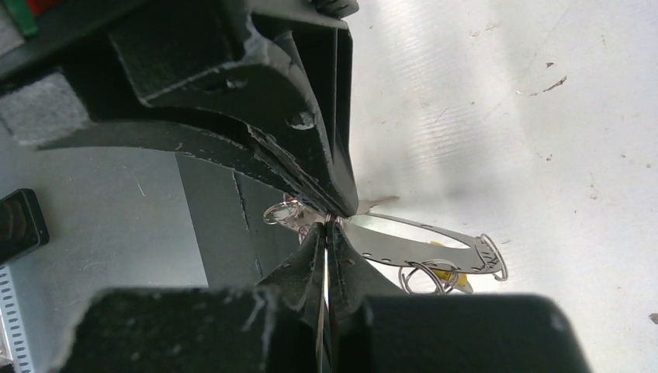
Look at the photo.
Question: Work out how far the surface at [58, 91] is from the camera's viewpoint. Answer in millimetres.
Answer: 55 mm

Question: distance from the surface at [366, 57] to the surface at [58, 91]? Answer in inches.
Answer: 10.7 in

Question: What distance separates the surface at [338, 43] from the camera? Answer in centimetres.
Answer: 12.8 cm

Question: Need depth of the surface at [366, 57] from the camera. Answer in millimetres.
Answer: 296 mm

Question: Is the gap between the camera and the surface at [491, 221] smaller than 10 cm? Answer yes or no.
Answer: No

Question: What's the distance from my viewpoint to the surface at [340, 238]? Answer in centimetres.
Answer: 11.9 cm

